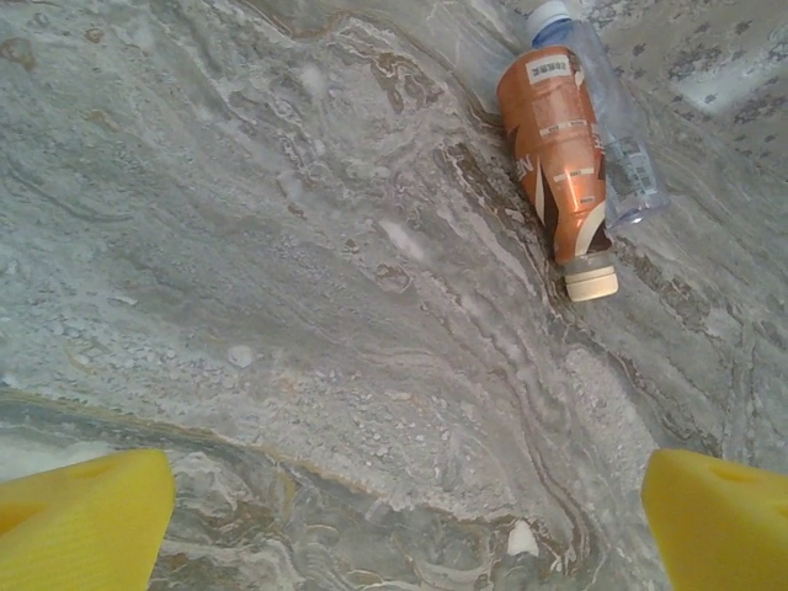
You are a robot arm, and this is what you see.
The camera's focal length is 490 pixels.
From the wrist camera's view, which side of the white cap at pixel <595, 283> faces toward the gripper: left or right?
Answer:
Left.
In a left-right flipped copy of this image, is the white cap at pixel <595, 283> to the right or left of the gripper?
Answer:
Left.
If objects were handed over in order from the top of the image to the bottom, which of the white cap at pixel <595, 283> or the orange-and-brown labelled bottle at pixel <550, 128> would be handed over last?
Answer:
The white cap.
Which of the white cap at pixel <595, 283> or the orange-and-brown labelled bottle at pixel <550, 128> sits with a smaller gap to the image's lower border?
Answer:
The white cap.
